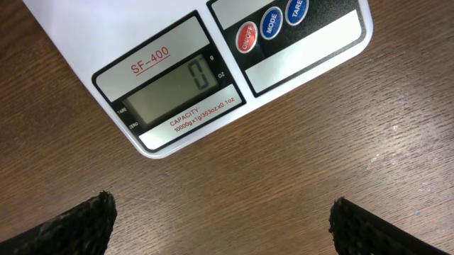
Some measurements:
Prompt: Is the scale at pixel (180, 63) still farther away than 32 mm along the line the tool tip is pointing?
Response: Yes.

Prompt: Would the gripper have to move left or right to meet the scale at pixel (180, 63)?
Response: Left.

